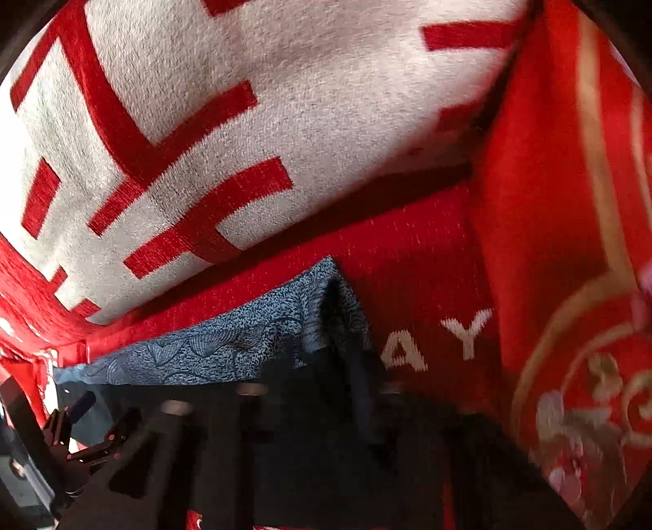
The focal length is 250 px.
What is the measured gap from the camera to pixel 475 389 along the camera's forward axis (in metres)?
0.106

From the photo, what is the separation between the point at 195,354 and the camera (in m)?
0.141

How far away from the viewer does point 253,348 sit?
0.132m

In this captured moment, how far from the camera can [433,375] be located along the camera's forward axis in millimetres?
114

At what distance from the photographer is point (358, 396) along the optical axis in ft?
0.244

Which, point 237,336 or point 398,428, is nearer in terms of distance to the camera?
point 398,428

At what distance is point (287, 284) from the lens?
5.18 inches

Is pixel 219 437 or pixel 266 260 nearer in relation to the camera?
pixel 219 437

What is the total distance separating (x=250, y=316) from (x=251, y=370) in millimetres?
31

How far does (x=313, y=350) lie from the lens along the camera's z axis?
4.39 inches

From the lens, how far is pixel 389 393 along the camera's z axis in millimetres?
75

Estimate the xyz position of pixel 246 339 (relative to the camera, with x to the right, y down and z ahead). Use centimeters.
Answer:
(-4.3, 3.6, 13.4)

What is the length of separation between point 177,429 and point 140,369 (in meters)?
0.143

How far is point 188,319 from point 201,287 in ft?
0.081

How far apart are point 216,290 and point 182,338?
1.61 inches

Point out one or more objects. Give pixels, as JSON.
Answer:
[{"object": "pants", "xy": [285, 448]}]

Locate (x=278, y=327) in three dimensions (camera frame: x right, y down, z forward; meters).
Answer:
(-0.024, 0.028, 0.131)

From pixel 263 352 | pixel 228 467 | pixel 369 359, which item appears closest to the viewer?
pixel 228 467
